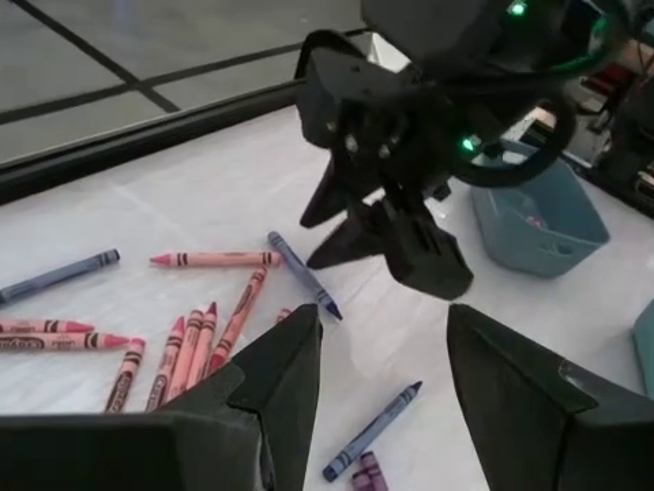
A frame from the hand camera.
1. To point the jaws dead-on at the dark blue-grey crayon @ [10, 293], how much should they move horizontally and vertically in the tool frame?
left 0.199 m, down 0.053 m
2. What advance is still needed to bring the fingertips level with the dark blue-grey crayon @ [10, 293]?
0.127 m
